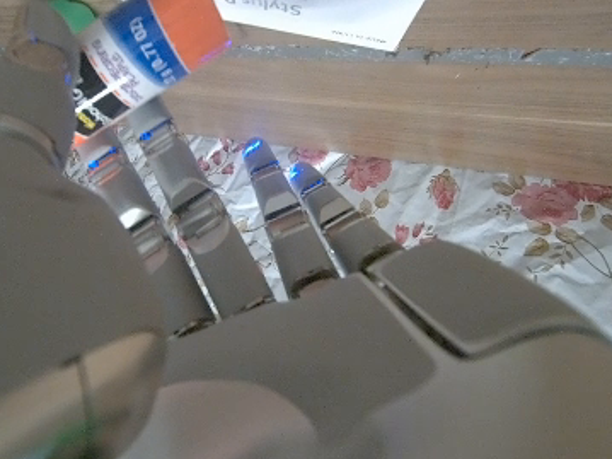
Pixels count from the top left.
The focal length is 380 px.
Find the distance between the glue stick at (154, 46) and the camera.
~4.4 inches
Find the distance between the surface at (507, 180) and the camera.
~19.9 inches
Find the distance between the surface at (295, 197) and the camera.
~5.4 inches
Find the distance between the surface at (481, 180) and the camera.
~20.1 inches
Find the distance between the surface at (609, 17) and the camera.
~8.9 inches
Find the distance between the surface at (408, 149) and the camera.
~19.0 inches
